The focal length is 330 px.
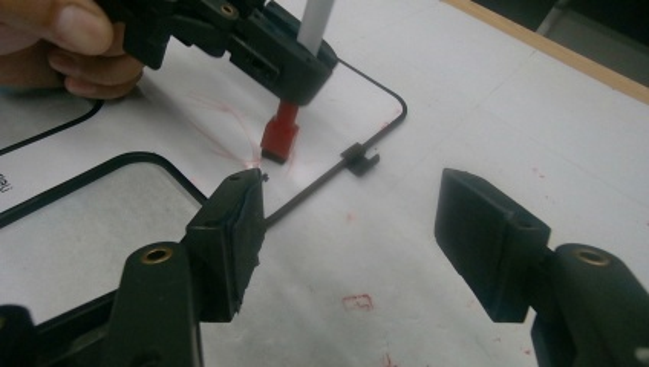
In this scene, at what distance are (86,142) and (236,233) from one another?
0.508 feet

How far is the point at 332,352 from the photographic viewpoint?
0.139m

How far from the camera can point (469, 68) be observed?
11.94 inches

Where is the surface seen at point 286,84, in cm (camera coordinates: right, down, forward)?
(-1.5, -4.1, 14.0)

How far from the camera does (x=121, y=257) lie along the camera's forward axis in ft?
0.488

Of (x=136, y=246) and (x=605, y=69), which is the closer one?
(x=136, y=246)

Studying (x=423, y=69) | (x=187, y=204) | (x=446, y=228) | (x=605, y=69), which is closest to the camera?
(x=446, y=228)

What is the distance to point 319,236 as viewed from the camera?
0.564ft

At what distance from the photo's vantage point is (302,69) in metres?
0.135

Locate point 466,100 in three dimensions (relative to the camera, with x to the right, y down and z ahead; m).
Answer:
(0.116, -0.068, 0.271)

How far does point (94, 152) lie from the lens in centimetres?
17.7

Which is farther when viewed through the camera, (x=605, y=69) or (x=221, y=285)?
(x=605, y=69)

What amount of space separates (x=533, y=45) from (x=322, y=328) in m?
0.408

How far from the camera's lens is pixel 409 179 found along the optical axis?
0.679 ft

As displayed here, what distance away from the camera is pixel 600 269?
60mm

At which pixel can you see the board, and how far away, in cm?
[92, 222], 15.6 cm

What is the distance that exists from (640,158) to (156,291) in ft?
1.142

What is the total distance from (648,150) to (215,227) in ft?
1.155
